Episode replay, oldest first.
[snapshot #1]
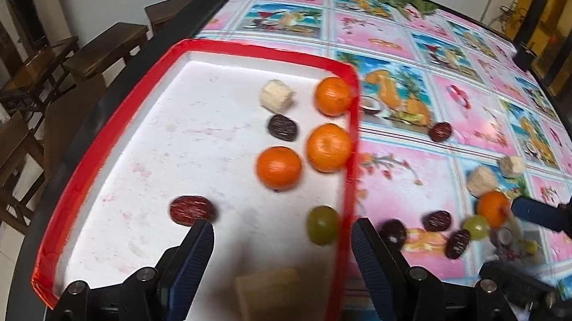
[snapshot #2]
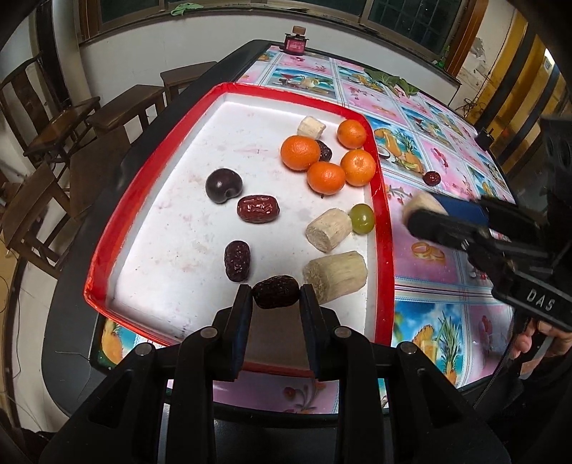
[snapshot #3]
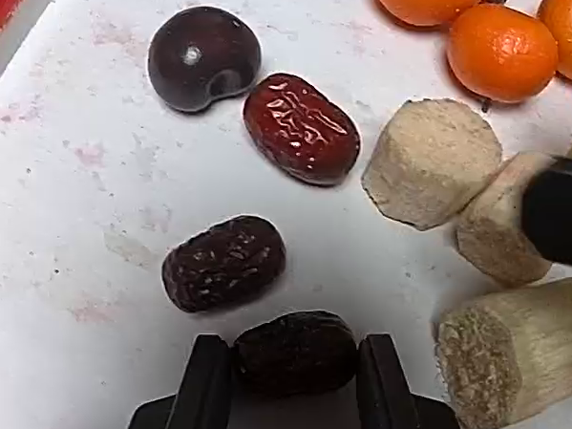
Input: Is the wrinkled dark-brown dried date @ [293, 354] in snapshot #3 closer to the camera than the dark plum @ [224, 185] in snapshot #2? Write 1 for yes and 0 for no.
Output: 1
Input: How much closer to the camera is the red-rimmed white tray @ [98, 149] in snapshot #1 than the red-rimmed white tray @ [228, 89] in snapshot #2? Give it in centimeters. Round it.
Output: 7 centimeters.
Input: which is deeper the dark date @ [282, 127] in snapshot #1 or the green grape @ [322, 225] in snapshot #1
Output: The dark date.
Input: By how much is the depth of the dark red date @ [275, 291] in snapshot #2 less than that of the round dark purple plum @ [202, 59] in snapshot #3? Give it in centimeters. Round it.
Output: 3 centimeters.
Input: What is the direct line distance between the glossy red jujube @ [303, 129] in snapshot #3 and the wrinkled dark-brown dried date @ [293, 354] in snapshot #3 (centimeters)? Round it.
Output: 5 centimeters.
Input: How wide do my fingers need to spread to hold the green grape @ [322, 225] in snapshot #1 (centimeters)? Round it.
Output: 2 centimeters.
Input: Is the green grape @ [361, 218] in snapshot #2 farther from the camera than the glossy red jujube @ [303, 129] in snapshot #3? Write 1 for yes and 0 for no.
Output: 1
